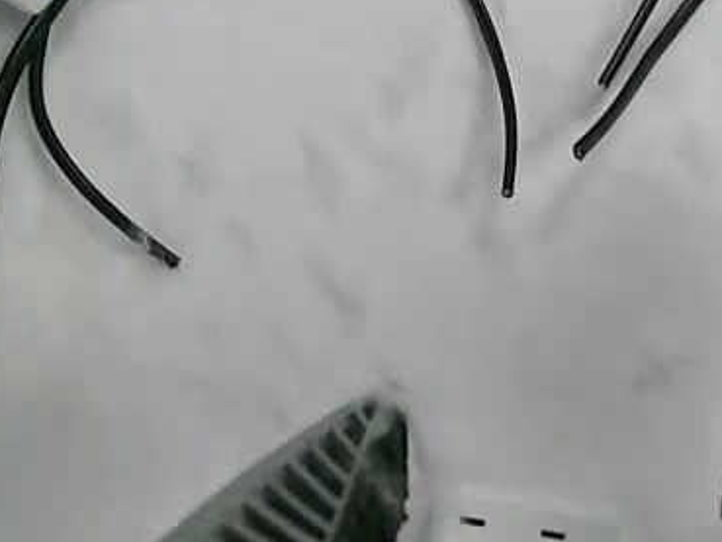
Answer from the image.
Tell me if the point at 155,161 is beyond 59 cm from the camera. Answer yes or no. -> No
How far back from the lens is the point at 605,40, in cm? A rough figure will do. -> 24
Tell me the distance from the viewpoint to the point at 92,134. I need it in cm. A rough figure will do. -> 25
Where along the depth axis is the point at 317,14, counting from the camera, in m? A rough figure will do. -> 0.25
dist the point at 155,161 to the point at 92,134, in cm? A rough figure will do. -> 2
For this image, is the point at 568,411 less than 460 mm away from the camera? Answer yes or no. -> Yes
